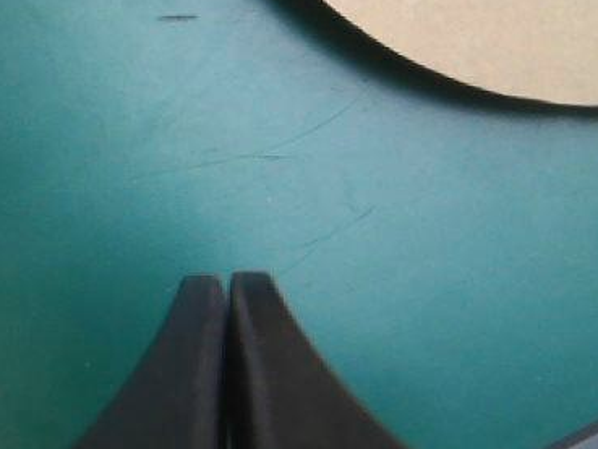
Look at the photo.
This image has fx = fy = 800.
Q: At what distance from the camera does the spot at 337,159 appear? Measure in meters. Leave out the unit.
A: 0.189
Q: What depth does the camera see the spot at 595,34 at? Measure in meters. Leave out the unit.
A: 0.199
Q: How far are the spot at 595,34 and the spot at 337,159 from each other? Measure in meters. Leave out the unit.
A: 0.070
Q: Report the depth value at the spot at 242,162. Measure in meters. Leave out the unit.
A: 0.185
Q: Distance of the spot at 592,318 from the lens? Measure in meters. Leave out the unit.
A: 0.197
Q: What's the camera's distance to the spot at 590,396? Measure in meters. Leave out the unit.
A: 0.196
